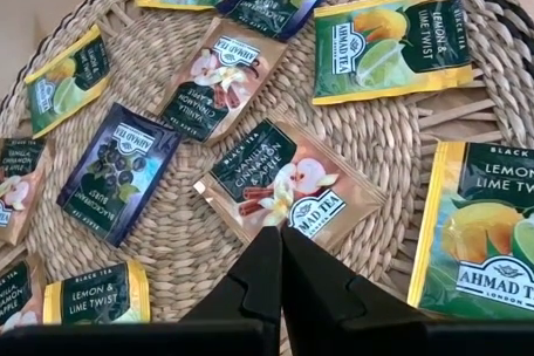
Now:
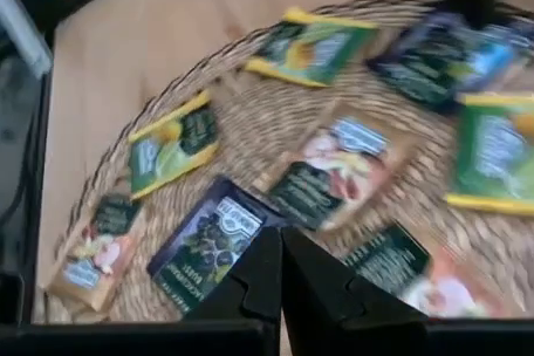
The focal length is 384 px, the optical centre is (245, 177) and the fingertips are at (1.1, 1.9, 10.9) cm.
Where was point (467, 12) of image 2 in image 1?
out of view
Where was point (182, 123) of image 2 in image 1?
[76, 59]
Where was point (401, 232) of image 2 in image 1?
[269, 126]
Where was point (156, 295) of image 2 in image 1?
[68, 222]
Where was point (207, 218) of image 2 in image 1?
[106, 145]
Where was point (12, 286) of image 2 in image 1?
out of view
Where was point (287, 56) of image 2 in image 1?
out of view
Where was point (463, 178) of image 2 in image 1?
[321, 78]
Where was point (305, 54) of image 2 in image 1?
out of view
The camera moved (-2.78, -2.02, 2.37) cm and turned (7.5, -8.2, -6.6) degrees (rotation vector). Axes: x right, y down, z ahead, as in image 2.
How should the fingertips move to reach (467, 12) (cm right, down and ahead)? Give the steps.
Same point in image 1: out of view, so can't triangulate
Depth by eye ≈ 21.4 cm
Right of the camera ≈ 12.5 cm
Down from the camera ≈ -9.4 cm
From the fingertips = (right, down, depth) − fingertips = (12.5, -9.4, 21.4) − (1.1, 1.9, 10.9) = (11.4, -11.3, 10.5) cm
Is that point where the fingertips would close? no
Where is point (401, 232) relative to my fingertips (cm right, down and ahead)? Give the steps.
Same point in image 1: (269, 126)
Lens distortion: small
Without the rotation = (269, 126) rotated by (-7.5, 8.2, 6.6) degrees = (327, 182)
Disparity in x = 327 − 401 = -74 px
Pixels from centre = 327 − 245 = 82 px
Depth = (focal length × move right − pixels from centre × move ahead) ÷ disparity = (384 × (-2.78) − 82 × 2.37) ÷ (-74) = (-1067.52 − 194.34) ÷ (-74) = -1261.86 ÷ (-74) = 17.1 cm
Right of the camera = (x − centre x) × depth ÷ focal length = (401 − 245) × 17.1 ÷ 384 = 6.9 cm
Down from the camera = (y − centre y) × depth ÷ focal length = (232 − 177) × 17.1 ÷ 384 = 2.4 cm
From the fingertips = (right, down, depth) − fingertips = (6.9, 2.4, 17.1) − (1.1, 1.9, 10.9) = (5.8, 0.5, 6.2) cm
Is that point where the fingertips would close? no
